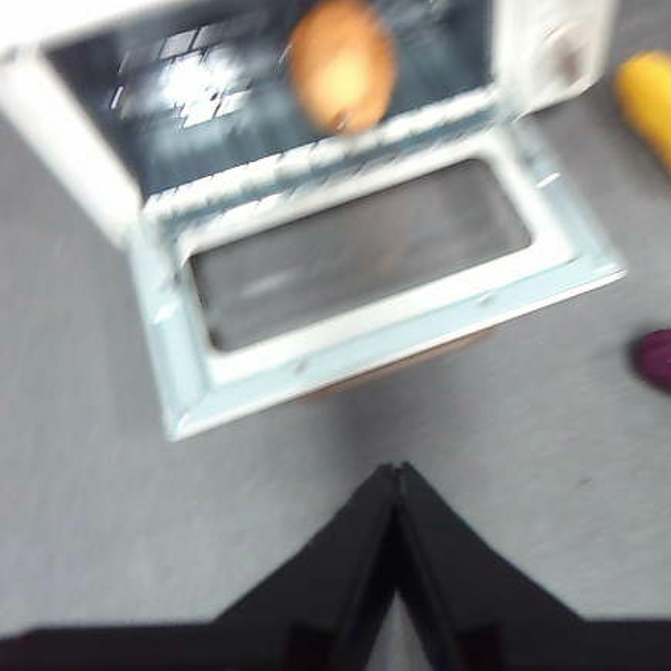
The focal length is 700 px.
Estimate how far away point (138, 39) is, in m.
0.55
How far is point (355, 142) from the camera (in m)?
0.50
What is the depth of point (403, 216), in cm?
52.1
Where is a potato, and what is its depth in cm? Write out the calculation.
Location: (343, 57)
Endpoints: (290, 77), (394, 52)
Span in the image = sqrt((394 - 290)^2 + (77 - 52)^2) = 107 px
True span: about 6.6 cm
Depth = focal length * true span / span in the image = 700 * 6.6 / 107 = 43.2 cm
